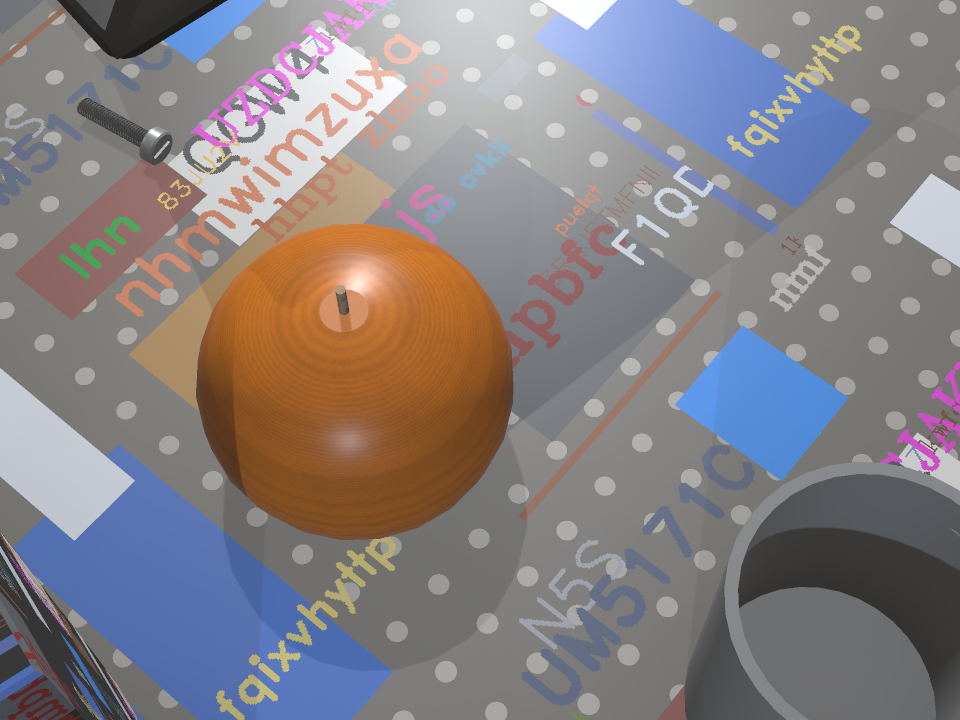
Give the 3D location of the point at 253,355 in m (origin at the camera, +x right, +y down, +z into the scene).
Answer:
(-0.055, -0.001, 0.386)

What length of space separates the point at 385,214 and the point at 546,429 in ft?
0.289

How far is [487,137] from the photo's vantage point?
1.646 ft

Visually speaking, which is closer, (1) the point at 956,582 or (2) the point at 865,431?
(1) the point at 956,582

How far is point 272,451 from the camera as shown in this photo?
1.265 feet

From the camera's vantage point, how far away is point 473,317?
39.8 centimetres

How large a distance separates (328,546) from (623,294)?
0.384 ft

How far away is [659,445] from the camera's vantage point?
0.452 m

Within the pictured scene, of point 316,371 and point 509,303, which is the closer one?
point 316,371

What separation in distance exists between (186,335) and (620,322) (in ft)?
0.424

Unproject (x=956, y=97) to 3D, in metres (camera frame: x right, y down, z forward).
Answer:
(0.153, -0.084, 0.507)

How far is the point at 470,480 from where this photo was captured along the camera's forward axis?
0.407 meters

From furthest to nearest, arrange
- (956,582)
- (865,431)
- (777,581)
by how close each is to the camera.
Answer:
(865,431) → (777,581) → (956,582)

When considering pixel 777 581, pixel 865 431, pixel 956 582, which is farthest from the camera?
pixel 865 431

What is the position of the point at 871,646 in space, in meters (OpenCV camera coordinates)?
(0.104, 0.076, 0.420)

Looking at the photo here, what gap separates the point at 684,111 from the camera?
1.660ft

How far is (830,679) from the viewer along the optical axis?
416 millimetres

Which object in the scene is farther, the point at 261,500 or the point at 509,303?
the point at 509,303

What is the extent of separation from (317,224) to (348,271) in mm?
100

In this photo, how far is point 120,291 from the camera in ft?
1.565

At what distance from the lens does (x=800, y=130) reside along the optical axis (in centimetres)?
50.2

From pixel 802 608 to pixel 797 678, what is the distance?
0.019 meters

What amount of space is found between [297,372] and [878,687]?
0.174 m
